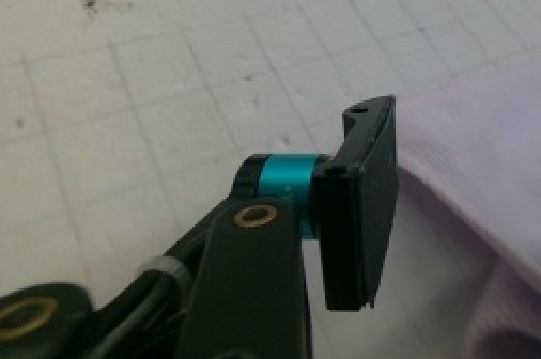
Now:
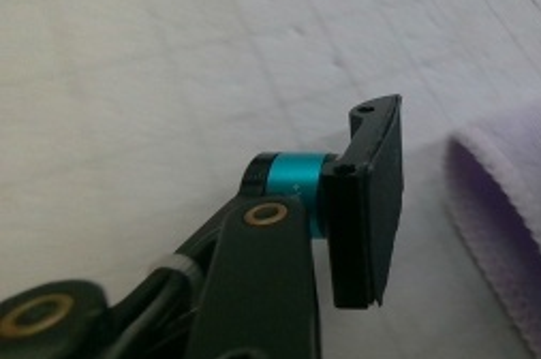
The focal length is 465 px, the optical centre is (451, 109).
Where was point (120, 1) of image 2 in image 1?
[113, 128]
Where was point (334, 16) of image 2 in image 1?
[318, 121]
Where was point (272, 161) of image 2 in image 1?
on the gripper
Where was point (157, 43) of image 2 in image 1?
[149, 170]
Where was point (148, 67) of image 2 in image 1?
[142, 196]
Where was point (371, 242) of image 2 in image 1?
on the gripper
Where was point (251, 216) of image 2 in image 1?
on the gripper
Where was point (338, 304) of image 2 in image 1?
on the gripper
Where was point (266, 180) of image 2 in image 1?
on the gripper
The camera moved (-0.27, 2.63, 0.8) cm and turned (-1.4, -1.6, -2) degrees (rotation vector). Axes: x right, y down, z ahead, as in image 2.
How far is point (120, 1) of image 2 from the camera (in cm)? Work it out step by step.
Match in image 1: (113, 128)
Lens distortion: small
Without the rotation = (113, 128) rotated by (1.4, 1.6, 2) degrees = (132, 105)
Parallax in y = 105 − 1 = 104 px
Pixels from centre = 105 − 109 = -4 px
Depth = (focal length × move down − pixels from centre × move ahead) ÷ parallax = (465 × 2.63 − (-4) × 0.8) ÷ 104 = (1222.95 − (-3.2)) ÷ 104 = 1226.15 ÷ 104 = 11.8 cm
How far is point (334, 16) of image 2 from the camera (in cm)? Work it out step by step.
Match in image 1: (318, 121)
Lens distortion: small
Without the rotation = (318, 121) rotated by (1.4, 1.6, 2) degrees = (332, 105)
Parallax in y = 105 − 16 = 89 px
Pixels from centre = 105 − 109 = -4 px
Depth = (focal length × move down − pixels from centre × move ahead) ÷ parallax = (465 × 2.63 − (-4) × 0.8) ÷ 89 = (1222.95 − (-3.2)) ÷ 89 = 1226.15 ÷ 89 = 13.8 cm
